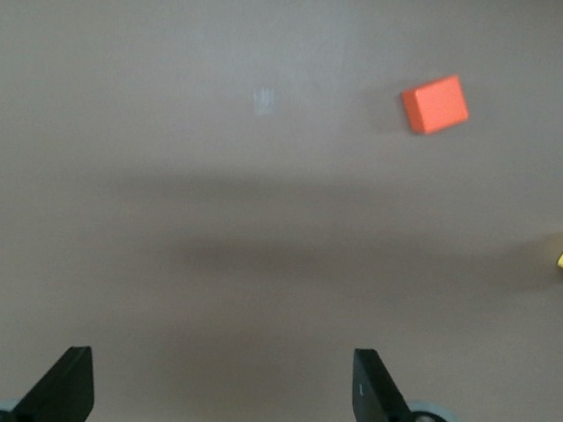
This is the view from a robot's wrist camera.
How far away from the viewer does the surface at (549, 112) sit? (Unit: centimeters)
Estimated at 54.0 cm.
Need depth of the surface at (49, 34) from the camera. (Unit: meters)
Somewhere near 0.489 m.
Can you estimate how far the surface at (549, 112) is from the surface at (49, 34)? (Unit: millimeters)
I'd say 598 mm.
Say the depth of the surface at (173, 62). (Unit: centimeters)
I'd estimate 50.3 cm.
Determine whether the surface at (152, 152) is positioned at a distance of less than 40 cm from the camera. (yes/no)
no
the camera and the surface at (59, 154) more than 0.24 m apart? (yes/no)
yes
